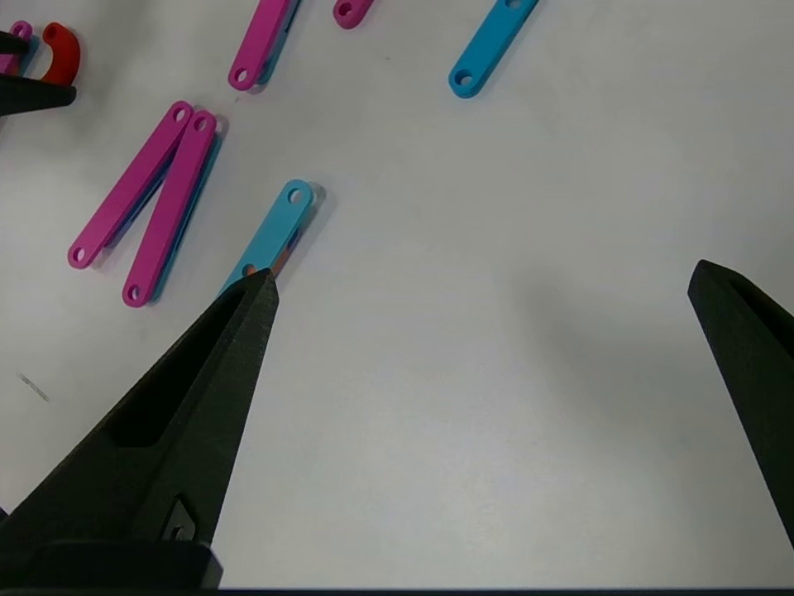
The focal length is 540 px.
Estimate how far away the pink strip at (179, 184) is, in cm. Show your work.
Real span ≈ 12.8 cm
Opposite edges: (133, 306), (207, 112)
Span in pixels = √((207 − 133)² + (306 − 112)²) = 208 px
Distance from the camera = focal length × real span / span in pixels = 540 × 12.8 / 208 = 33.2 cm
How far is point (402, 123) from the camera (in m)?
0.305
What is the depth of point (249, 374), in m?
0.107
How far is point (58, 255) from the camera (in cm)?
36.8
